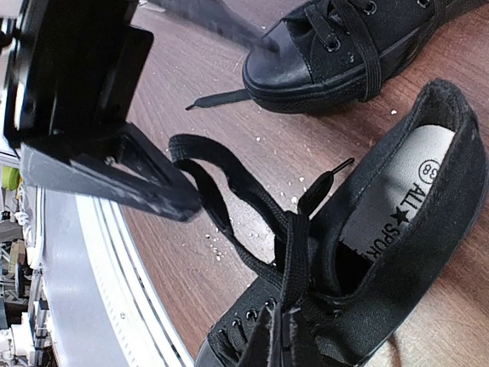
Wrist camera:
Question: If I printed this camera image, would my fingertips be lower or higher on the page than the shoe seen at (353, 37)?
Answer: The fingertips are lower in the camera image.

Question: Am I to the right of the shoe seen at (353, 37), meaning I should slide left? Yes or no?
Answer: No

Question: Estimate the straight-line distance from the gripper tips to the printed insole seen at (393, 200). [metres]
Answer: roughly 0.086 metres

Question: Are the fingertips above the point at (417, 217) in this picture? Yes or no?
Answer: No.

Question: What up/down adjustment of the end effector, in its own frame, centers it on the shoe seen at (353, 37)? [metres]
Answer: Move 0.091 metres up.

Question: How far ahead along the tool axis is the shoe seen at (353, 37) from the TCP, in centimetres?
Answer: 10.6 centimetres ahead.

